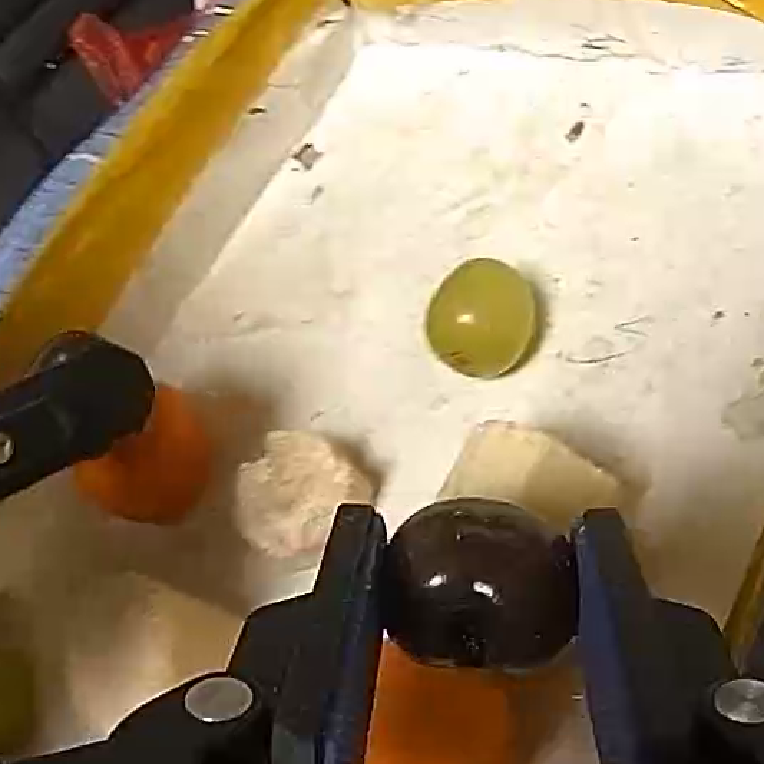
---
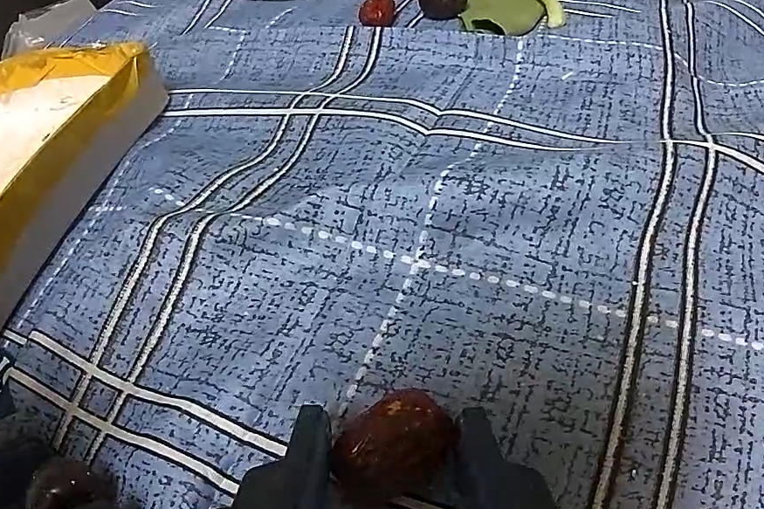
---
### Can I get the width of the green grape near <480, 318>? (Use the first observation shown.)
2.5 cm

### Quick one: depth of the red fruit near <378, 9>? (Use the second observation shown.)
27.6 cm

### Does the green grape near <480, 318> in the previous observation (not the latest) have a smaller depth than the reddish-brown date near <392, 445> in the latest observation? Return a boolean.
false

